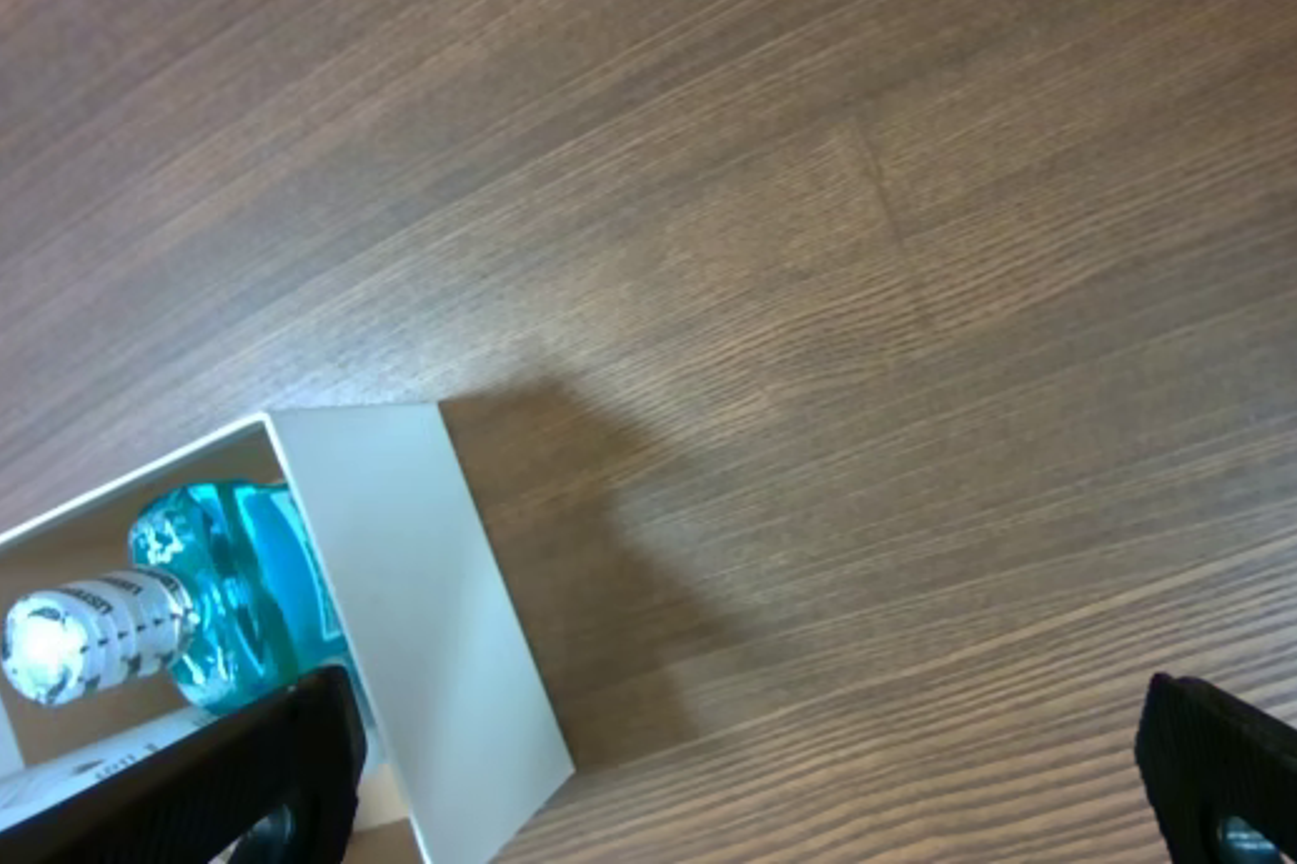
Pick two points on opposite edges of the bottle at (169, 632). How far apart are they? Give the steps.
Actual size ≈ 5.9 cm
Endpoints: (138, 518), (187, 696)
Size in the image = √((187 - 138)² + (696 - 518)²) = 185 px
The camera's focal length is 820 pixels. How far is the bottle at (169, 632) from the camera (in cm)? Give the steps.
Depth = focal length · actual size / size in the image = 820 · 5.9 / 185 = 26.2 cm
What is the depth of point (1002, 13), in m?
0.324
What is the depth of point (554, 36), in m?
0.365
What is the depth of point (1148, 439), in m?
0.319
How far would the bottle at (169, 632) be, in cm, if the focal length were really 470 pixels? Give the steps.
Depth = focal length · actual size / size in the image = 470 · 5.9 / 185 = 15.0 cm
